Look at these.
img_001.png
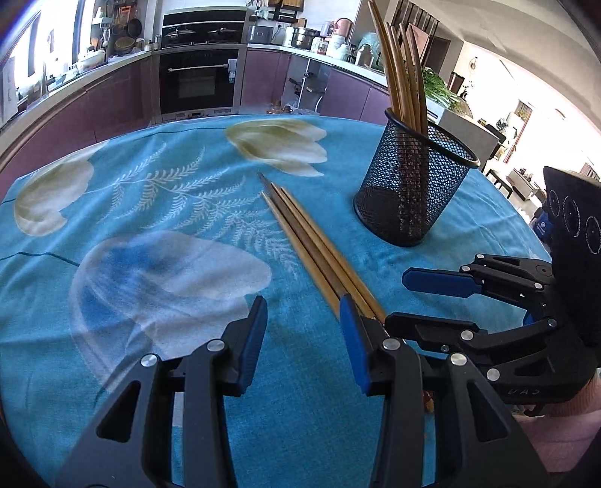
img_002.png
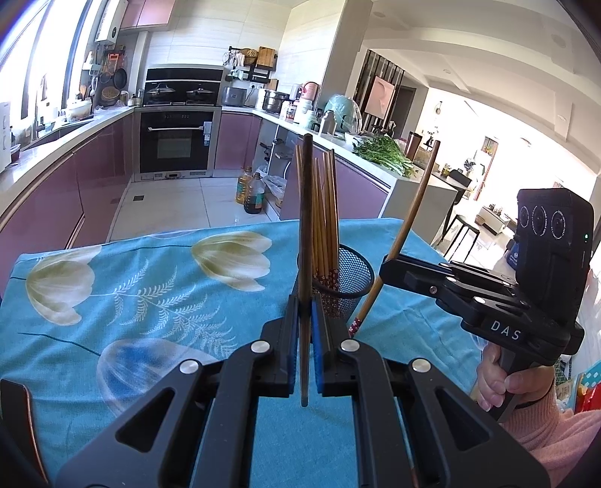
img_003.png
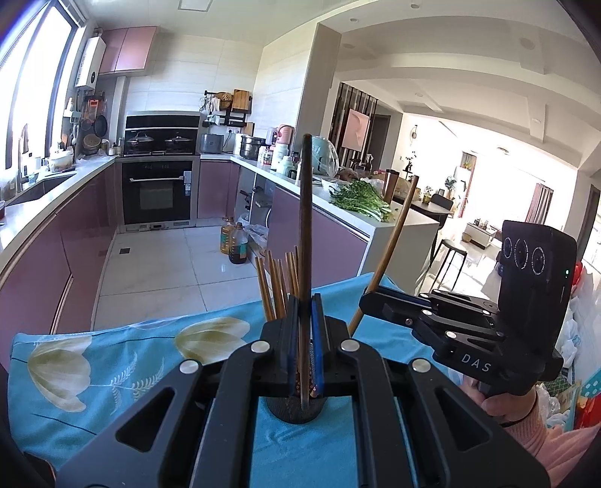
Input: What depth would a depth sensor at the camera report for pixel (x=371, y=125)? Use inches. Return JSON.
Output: {"value_in": 149.8}
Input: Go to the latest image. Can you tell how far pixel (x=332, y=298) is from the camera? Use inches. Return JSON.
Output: {"value_in": 19.7}
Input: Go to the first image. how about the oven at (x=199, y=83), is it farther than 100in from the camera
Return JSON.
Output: {"value": false}
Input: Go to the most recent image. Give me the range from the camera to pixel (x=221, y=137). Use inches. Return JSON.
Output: {"value_in": 85.0}
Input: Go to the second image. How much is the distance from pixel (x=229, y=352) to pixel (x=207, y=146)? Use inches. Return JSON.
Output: {"value_in": 91.5}
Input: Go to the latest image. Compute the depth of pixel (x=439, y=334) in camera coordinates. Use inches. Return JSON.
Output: {"value_in": 4.4}
